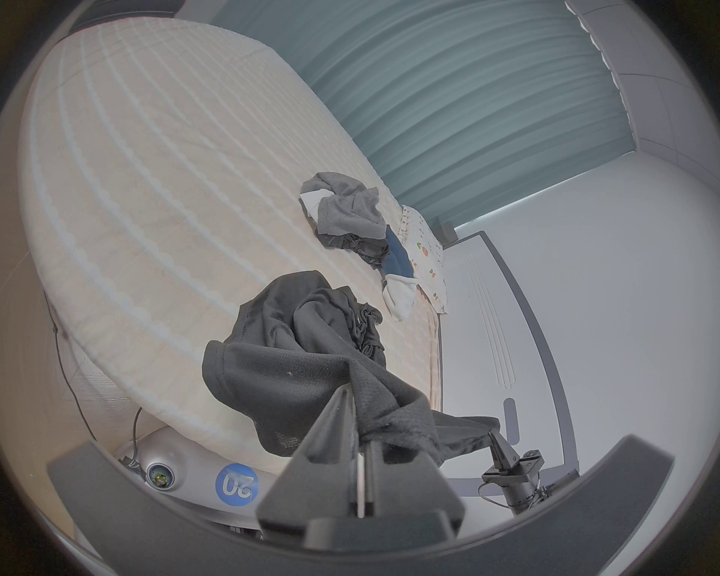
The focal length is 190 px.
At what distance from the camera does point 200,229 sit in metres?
0.238

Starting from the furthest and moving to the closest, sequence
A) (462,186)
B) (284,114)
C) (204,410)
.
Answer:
(462,186)
(284,114)
(204,410)

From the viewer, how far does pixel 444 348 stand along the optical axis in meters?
0.810

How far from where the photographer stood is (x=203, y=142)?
0.261 meters

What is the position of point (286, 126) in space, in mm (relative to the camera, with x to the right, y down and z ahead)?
(-243, -539, 513)

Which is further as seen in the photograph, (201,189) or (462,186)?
(462,186)

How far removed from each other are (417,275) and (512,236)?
794mm

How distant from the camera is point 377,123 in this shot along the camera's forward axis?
120.8 cm

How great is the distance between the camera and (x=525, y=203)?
118.9cm

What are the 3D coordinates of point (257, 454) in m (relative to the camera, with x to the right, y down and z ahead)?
(-0.138, 0.227, 0.194)

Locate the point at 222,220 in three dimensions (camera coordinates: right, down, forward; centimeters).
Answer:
(-22.6, -11.1, 27.3)

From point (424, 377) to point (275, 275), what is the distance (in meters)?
0.620

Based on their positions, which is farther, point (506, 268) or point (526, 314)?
point (506, 268)

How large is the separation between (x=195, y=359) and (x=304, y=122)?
0.881m

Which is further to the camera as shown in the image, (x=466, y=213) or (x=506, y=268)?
(x=466, y=213)

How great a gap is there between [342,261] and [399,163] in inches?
52.06

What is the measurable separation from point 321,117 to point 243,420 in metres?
1.223

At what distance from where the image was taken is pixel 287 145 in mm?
482

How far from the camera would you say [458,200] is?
1483 millimetres

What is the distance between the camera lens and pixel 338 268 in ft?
1.587

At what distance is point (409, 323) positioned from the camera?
705 millimetres

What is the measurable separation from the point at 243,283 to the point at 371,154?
5.093 feet

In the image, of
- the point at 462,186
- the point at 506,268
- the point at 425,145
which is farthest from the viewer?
the point at 462,186
